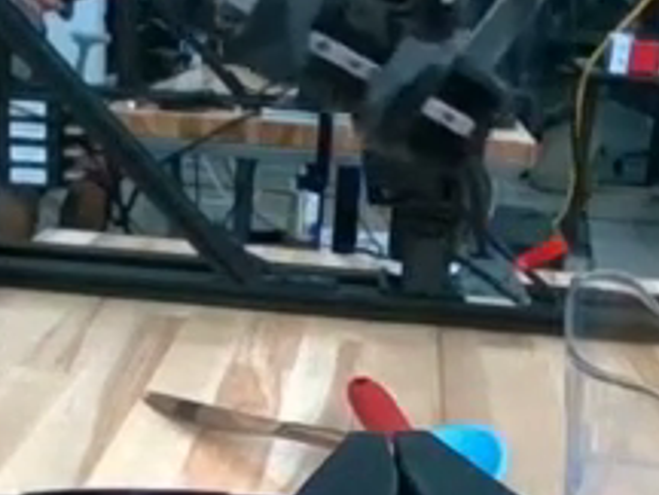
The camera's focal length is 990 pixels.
distance from camera to point x=529, y=432? [cm] Format: JSON Answer: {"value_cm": 59.3}
distance from camera to point x=93, y=447? [cm] Format: JSON Answer: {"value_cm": 53.2}
distance from camera to point x=184, y=242? [cm] Format: JSON Answer: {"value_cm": 82.1}
